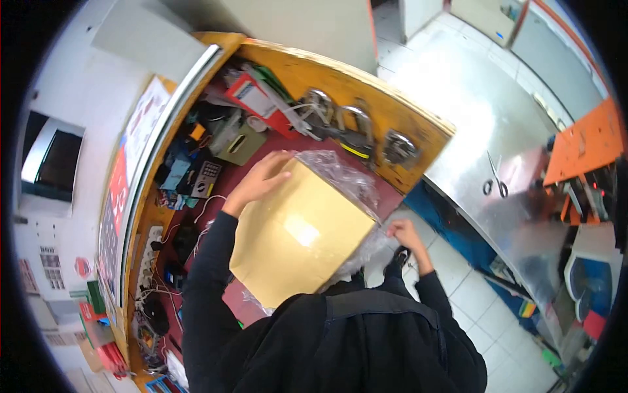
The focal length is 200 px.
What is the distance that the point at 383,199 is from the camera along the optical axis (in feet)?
1.911

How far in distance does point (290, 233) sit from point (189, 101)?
1.175ft

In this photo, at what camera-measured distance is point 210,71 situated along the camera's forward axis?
10.97 inches

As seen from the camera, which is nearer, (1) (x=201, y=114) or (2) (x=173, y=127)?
(2) (x=173, y=127)

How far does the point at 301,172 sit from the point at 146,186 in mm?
366

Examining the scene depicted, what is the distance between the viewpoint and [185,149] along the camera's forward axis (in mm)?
576

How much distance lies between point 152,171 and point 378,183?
1.967 ft

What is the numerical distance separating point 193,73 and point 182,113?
0.084m

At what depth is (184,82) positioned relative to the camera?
0.269 meters

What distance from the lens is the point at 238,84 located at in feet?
1.235

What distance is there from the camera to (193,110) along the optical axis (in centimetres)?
55.5

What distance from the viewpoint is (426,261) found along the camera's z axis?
0.447m

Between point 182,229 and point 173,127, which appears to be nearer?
point 173,127

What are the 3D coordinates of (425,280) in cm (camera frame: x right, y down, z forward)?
(26.2, 19.8, 43.3)

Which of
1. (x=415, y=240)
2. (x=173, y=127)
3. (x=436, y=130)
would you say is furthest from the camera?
(x=415, y=240)

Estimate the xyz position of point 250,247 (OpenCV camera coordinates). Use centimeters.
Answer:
(-18.1, 11.5, 48.1)

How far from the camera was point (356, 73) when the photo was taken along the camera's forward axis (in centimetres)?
20.5

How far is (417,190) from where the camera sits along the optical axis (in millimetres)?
1120

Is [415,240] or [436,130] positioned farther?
[415,240]

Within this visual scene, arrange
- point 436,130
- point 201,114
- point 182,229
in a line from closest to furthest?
point 436,130
point 201,114
point 182,229

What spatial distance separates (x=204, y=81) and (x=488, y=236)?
2.626ft

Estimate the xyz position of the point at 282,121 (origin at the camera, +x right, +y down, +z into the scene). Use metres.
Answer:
(-0.118, -0.244, 0.570)

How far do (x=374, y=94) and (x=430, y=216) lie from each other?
109.7 centimetres
